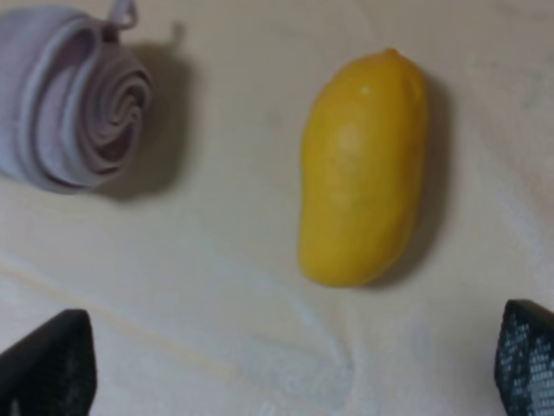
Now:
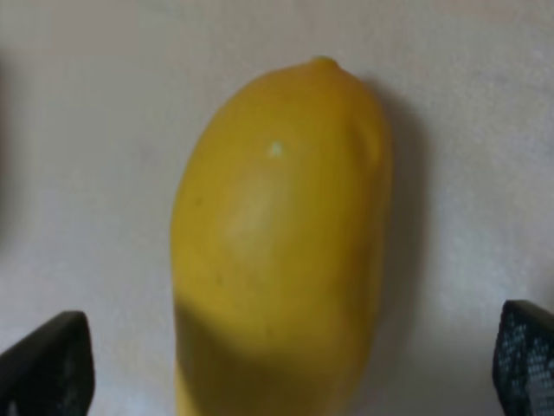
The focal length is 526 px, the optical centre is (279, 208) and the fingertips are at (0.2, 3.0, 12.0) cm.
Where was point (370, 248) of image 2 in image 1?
[414, 150]
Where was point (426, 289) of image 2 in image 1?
[449, 197]
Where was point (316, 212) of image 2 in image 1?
[384, 124]
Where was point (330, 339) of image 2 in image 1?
[390, 198]
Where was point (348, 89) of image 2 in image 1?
[403, 63]
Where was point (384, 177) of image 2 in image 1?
[423, 111]
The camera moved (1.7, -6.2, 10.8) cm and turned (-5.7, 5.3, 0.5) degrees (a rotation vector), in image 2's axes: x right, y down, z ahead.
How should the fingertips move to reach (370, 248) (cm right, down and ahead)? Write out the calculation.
Same point in image 1: (414, 150)
Lens distortion: small
Without the rotation = (414, 150) rotated by (5.7, -5.3, -0.5) degrees = (364, 97)
Disparity in y = 97 − 248 = -151 px
Pixels from centre = 97 − 208 = -111 px
Depth = (focal length × move down − pixels from centre × move ahead) ÷ disparity = (526 × (-6.2) − (-111) × 10.8) ÷ (-151) = (-3261.2 − (-1198.8)) ÷ (-151) = -2062.4 ÷ (-151) = 13.7 cm
Right of the camera = (x − centre x) × depth ÷ focal length = (370 − 279) × 13.7 ÷ 526 = 2.4 cm
Down from the camera = (y − centre y) × depth ÷ focal length = (248 − 208) × 13.7 ÷ 526 = 1.0 cm
Offset = (right, down, depth) − fingertips = (2.4, 1.0, 13.7) − (0.2, 3.0, 12.0) = (2.2, -2.0, 1.7) cm
Between the fingers? no
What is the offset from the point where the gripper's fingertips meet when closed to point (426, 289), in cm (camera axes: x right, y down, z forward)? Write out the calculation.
Same point in image 1: (449, 197)
Lens distortion: small
Without the rotation = (449, 197) rotated by (5.7, -5.3, -0.5) degrees = (397, 144)
Disparity in y = 144 − 289 = -145 px
Pixels from centre = 144 − 208 = -64 px
Depth = (focal length × move down − pixels from centre × move ahead) ÷ disparity = (526 × (-6.2) − (-64) × 10.8) ÷ (-145) = (-3261.2 − (-691.2)) ÷ (-145) = -2570 ÷ (-145) = 17.7 cm
Right of the camera = (x − centre x) × depth ÷ focal length = (426 − 279) × 17.7 ÷ 526 = 4.9 cm
Down from the camera = (y − centre y) × depth ÷ focal length = (289 − 208) × 17.7 ÷ 526 = 2.7 cm
Offset = (right, down, depth) − fingertips = (4.9, 2.7, 17.7) − (0.2, 3.0, 12.0) = (4.7, -0.3, 5.7) cm
Between the fingers? no
